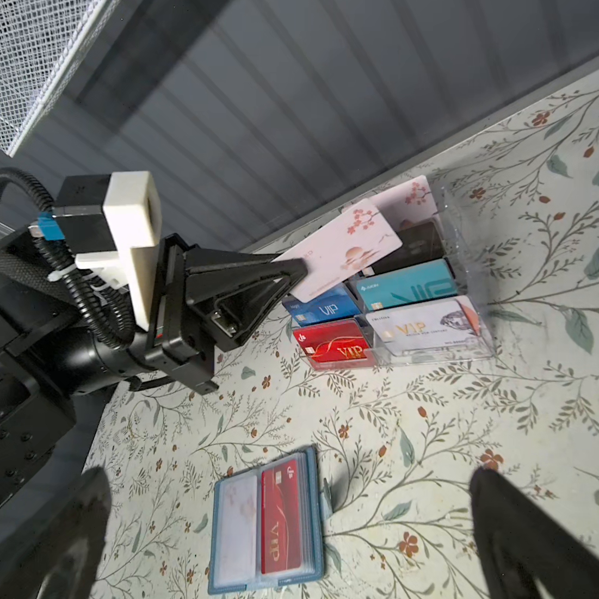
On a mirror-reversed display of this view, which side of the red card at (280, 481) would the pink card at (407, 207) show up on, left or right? Left
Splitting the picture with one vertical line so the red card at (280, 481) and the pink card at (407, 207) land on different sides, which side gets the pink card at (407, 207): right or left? Right
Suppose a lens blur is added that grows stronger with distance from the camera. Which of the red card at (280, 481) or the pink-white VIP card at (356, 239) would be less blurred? The pink-white VIP card
